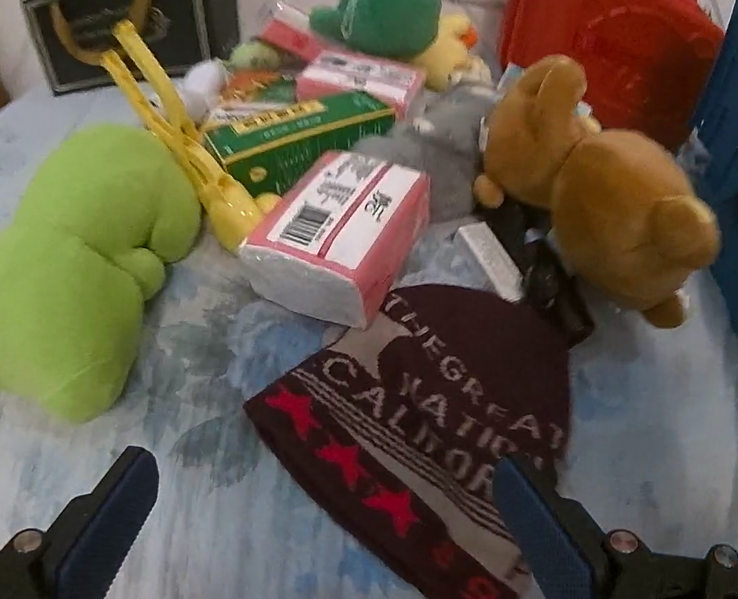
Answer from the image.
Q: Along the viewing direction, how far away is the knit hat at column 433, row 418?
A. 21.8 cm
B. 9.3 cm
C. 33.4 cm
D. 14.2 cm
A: A. 21.8 cm
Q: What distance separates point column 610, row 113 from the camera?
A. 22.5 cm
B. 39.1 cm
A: B. 39.1 cm
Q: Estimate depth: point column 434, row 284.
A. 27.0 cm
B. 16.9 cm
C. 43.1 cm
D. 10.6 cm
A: A. 27.0 cm
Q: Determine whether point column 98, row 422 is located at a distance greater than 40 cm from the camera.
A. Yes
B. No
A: B. No
